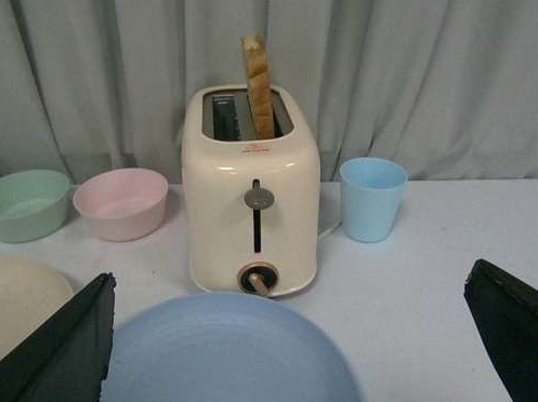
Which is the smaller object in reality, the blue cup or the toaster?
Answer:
The blue cup
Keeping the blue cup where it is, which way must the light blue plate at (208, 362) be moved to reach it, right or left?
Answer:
Right
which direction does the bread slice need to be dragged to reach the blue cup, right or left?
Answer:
Right
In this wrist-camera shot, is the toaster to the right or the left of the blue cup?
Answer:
Left
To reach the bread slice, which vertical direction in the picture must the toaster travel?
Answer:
Up
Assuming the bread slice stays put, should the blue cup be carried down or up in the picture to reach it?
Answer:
Up
